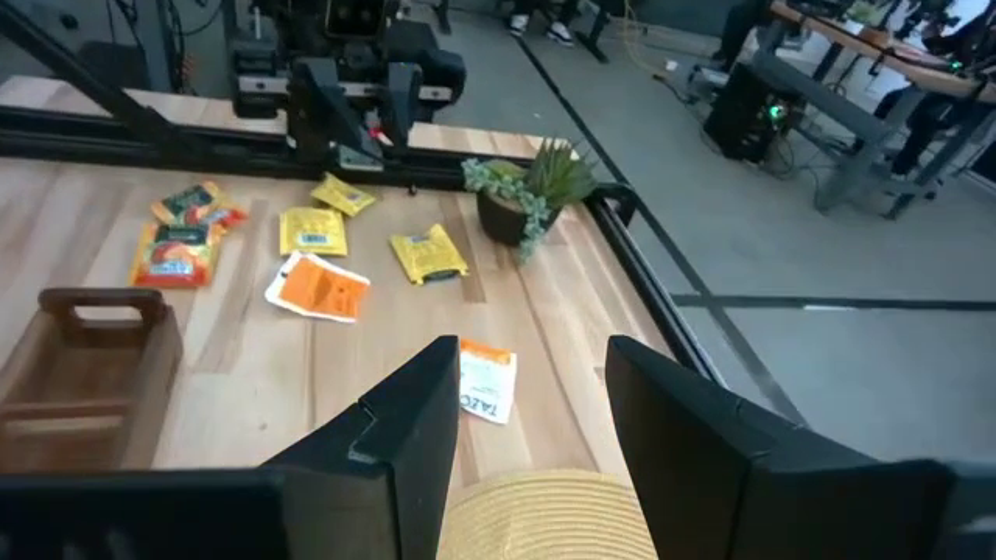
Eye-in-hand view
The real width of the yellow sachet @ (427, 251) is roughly 0.060 m.
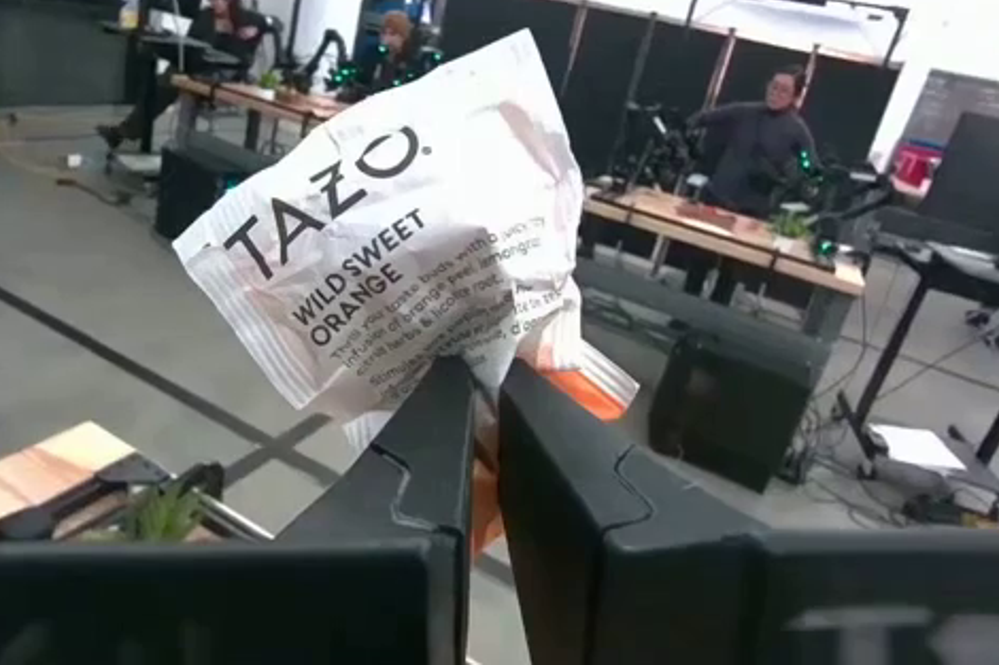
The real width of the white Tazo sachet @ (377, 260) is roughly 0.041 m.
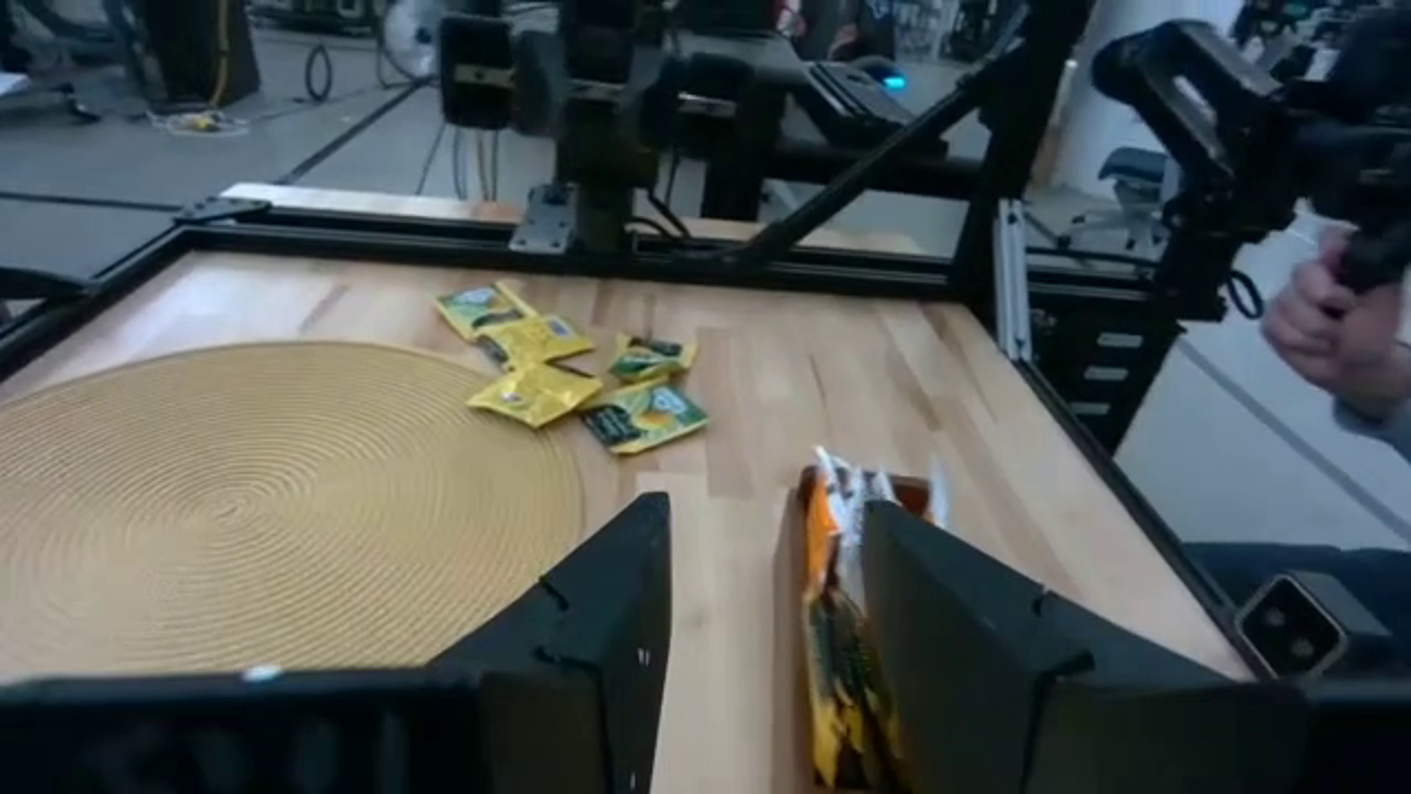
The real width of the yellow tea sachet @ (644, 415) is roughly 0.069 m.
